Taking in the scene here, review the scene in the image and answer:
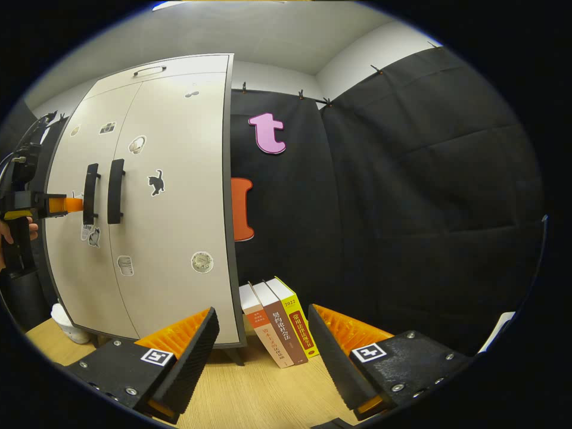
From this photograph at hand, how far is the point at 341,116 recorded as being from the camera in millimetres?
1023

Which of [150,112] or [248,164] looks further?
[248,164]

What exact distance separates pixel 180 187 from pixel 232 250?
0.570 feet

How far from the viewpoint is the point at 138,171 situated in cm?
28.4

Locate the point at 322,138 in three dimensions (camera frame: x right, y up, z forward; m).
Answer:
(0.231, 0.519, 1.057)

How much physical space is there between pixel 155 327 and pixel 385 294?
0.93 m

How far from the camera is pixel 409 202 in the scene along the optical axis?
0.69m

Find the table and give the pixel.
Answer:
(258, 393)

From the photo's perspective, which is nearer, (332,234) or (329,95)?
(332,234)

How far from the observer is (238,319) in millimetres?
349

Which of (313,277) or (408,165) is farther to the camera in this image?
(313,277)

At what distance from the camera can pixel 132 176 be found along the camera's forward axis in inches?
10.94

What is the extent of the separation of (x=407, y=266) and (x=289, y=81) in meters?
2.05

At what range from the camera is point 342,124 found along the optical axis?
3.333 feet

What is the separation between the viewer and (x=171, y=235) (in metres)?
0.31

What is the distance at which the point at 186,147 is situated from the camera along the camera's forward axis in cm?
32.7

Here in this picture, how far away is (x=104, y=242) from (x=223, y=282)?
27.2 centimetres

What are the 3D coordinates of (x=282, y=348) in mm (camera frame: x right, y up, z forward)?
(7, -368, 352)
